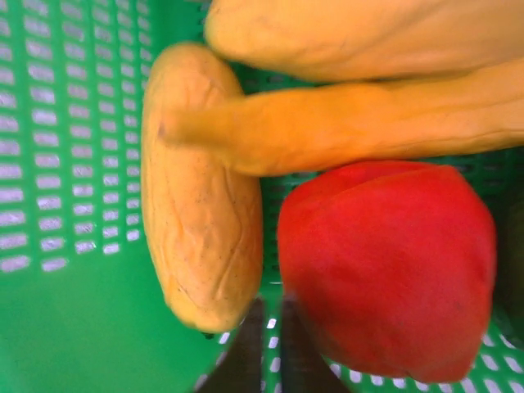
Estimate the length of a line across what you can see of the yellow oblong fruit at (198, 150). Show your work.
Real size ≈ 11.5 cm
Endpoints: (191, 44), (210, 332)
Size in pixels = √((210 − 191)² + (332 − 44)²) = 289 px
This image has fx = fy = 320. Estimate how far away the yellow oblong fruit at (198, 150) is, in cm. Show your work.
Distance from the camera = focal length × real size ÷ size in pixels = 320 × 11.5 ÷ 289 = 12.7 cm
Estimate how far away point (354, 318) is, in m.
0.092
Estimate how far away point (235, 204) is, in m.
0.123
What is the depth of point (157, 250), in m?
0.121
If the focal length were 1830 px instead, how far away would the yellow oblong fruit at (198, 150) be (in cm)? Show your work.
Distance from the camera = focal length × real size ÷ size in pixels = 1830 × 11.5 ÷ 289 = 72.8 cm
